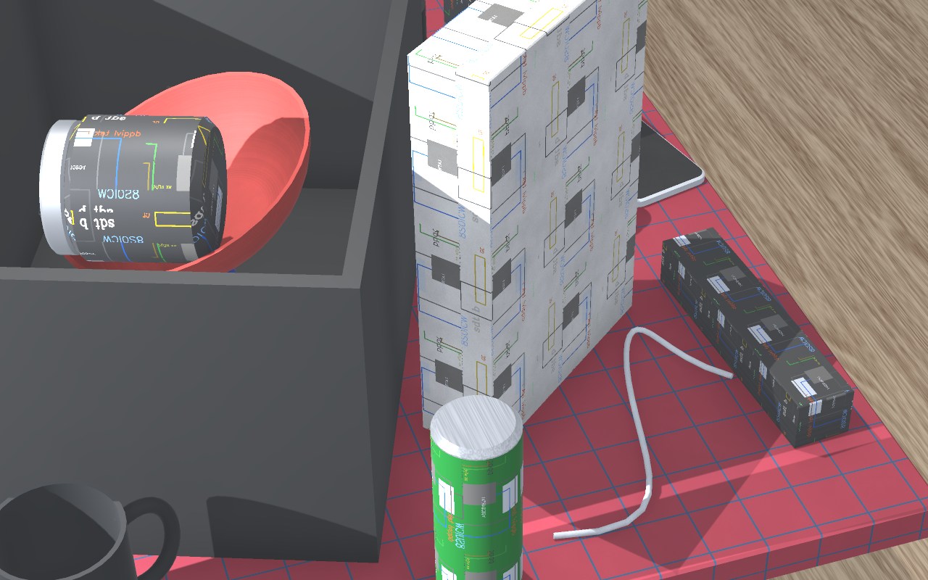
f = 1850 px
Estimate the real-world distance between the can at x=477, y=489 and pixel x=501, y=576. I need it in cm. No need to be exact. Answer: 8
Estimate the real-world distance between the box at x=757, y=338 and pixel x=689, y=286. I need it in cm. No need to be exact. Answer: 8
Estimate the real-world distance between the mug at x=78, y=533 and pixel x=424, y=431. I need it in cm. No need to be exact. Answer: 26
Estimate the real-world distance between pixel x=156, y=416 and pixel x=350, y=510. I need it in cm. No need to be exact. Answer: 13
